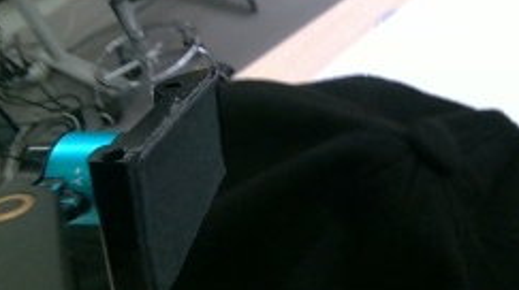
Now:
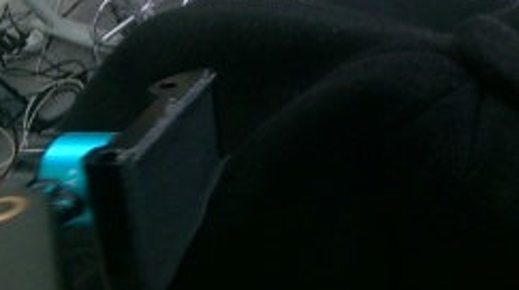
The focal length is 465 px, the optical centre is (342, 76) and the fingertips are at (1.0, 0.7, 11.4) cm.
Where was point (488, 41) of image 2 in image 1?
[425, 133]
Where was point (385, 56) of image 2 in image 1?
[364, 134]
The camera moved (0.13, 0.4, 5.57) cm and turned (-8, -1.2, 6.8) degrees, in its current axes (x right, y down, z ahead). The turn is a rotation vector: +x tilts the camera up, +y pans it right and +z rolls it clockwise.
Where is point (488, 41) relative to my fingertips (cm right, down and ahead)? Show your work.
Same point in image 1: (425, 133)
Lens distortion: small
With the camera's turn undone = (425, 133) rotated by (8, 1.2, -6.8) degrees = (437, 57)
Disparity in x = 437 - 488 = -51 px
Pixels from centre = 437 - 342 = 95 px
Depth = (focal length * move right - pixels from centre * move ahead) / disparity = (465 * 0.13 - 95 * 5.57) / (-51) = (60.45 - 529.15) / (-51) = -468.7 / (-51) = 9.2 cm
Right of the camera = (x - centre x) * depth / focal length = (488 - 342) * 9.2 / 465 = 2.9 cm
Down from the camera = (y - centre y) * depth / focal length = (41 - 76) * 9.2 / 465 = -0.7 cm
From the fingertips = (right, down, depth) - fingertips = (2.9, -0.7, 9.2) - (1.0, 0.7, 11.4) = (1.9, -1.4, -2.2) cm
If I closed now, would that point be between the fingertips? no
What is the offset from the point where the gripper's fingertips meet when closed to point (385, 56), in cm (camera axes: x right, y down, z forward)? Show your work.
Same point in image 1: (364, 134)
Lens distortion: small
With the camera's turn undone = (364, 134) rotated by (8, 1.2, -6.8) degrees = (376, 65)
Disparity in x = 376 - 385 = -9 px, too small to triangulate
Depth ≈ 10.1 cm
Right of the camera = (x - centre x) * depth / focal length = (385 - 342) * 10.1 / 465 = 0.9 cm
Down from the camera = (y - centre y) * depth / focal length = (56 - 76) * 10.1 / 465 = -0.4 cm
From the fingertips = (right, down, depth) - fingertips = (0.9, -0.4, 10.1) - (1.0, 0.7, 11.4) = (-0.1, -1.1, -1.3) cm
If I closed now, would that point be between the fingertips? maybe
